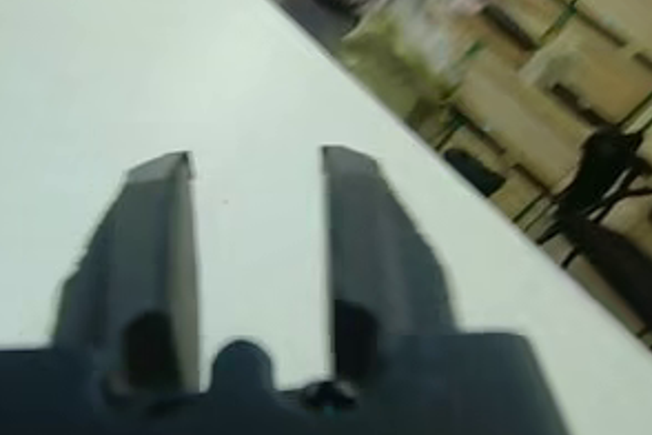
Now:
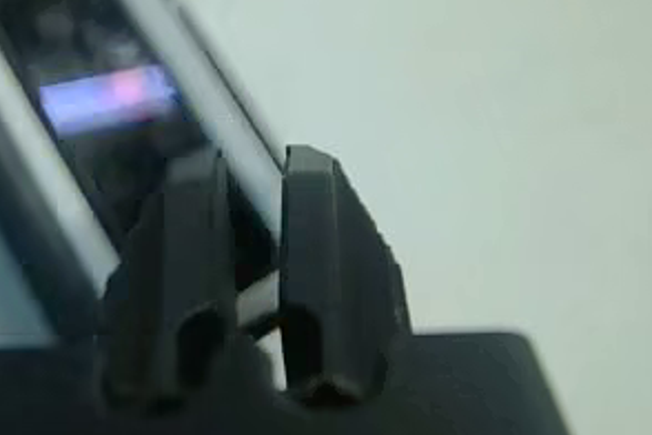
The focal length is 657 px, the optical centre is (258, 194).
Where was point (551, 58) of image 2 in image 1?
[268, 314]
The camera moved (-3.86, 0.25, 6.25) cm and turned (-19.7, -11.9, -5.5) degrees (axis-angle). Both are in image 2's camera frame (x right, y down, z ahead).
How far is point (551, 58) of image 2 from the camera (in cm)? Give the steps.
Match in image 1: (268, 314)
Lens distortion: small
Without the rotation = (268, 314) rotated by (19.7, 11.9, 5.5) degrees = (407, 93)
Disparity in x = 407 - 551 = -144 px
Pixels from centre = 407 - 258 = 149 px
Depth = (focal length * move right - pixels from centre * move ahead) / disparity = (657 * (-3.86) - 149 * 6.25) / (-144) = (-2536.02 - 931.25) / (-144) = -3467.27 / (-144) = 24.1 cm
